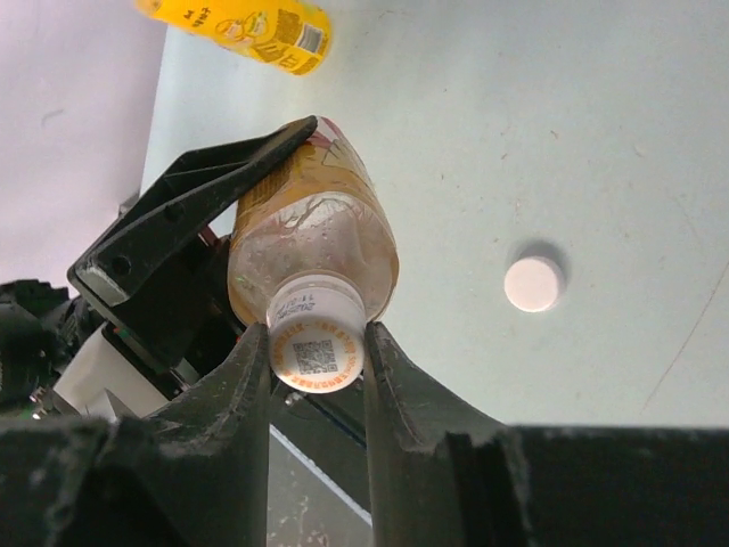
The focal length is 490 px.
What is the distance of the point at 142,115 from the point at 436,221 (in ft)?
1.730

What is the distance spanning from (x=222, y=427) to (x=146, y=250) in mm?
141

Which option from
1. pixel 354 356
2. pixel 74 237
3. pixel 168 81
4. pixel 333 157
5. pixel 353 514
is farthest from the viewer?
pixel 74 237

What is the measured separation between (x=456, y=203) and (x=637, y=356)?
6.50 inches

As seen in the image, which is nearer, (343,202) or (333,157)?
(343,202)

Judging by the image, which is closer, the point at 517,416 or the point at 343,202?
the point at 343,202

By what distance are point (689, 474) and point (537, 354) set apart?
0.352m

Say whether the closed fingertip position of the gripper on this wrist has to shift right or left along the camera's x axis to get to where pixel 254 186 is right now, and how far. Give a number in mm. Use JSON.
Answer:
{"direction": "left", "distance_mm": 35}

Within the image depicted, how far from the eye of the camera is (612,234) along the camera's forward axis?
33.4 centimetres

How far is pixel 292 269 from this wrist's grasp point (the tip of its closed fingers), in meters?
0.029

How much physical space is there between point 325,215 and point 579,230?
24.0 centimetres

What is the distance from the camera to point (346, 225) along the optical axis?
16.8 cm

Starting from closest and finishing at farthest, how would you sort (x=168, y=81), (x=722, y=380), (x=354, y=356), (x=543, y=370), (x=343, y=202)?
1. (x=354, y=356)
2. (x=343, y=202)
3. (x=722, y=380)
4. (x=543, y=370)
5. (x=168, y=81)

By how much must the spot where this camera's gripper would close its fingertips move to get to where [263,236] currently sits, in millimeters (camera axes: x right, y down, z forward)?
(-21, -31, 20)

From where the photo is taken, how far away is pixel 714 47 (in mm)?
297

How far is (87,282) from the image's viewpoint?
0.601ft

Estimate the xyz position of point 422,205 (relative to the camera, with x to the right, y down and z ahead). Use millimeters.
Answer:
(47, -57, 419)

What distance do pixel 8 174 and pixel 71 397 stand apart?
1.910 feet

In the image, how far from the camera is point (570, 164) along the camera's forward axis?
34.7 cm

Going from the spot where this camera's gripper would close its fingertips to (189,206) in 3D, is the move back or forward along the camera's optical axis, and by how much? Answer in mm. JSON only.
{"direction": "forward", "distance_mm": 56}

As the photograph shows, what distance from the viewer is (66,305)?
0.857ft

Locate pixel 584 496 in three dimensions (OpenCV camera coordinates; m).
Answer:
(0.014, 0.014, 0.032)

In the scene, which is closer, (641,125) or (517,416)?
(641,125)

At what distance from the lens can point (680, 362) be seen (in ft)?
1.036

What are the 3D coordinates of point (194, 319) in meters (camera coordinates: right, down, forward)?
(-0.081, 0.022, 0.227)

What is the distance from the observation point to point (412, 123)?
41.9cm

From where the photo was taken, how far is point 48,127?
0.617 m
